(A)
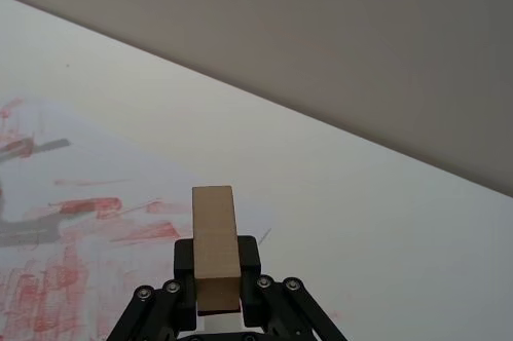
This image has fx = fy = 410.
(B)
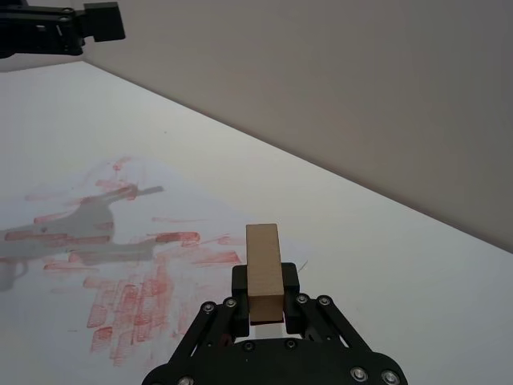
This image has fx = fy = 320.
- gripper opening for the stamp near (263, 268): 0.018 m
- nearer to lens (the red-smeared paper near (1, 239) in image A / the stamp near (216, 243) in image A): the stamp
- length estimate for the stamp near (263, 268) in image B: 0.050 m
